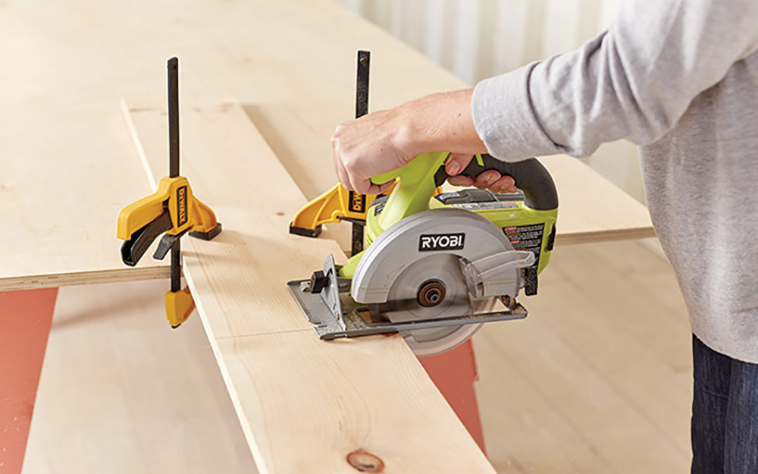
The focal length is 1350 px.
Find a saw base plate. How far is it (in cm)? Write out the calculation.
Location: (375, 328)
Endpoints: (300, 307), (525, 316)
Size in the image = sqrt((525 - 300)^2 + (316 - 307)^2) = 225 px
Actual size: about 23.6 cm
Distance = focal length * actual size / size in the image = 1350 * 23.6 / 225 = 141.6 cm
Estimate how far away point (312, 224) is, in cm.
161.5
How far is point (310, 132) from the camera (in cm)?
200.3
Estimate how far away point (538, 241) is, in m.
1.537
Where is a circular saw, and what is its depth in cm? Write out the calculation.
Location: (437, 257)
Endpoints: (312, 321), (555, 198)
Size in the image = sqrt((555 - 312)^2 + (321 - 198)^2) = 272 px
Actual size: about 28.7 cm
Distance = focal length * actual size / size in the image = 1350 * 28.7 / 272 = 142.4 cm
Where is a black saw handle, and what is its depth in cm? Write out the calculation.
Location: (521, 174)
Endpoints: (440, 167), (557, 191)
Size in the image = sqrt((557 - 440)^2 + (191 - 167)^2) = 119 px
Actual size: about 13.4 cm
Distance = focal length * actual size / size in the image = 1350 * 13.4 / 119 = 152.0 cm
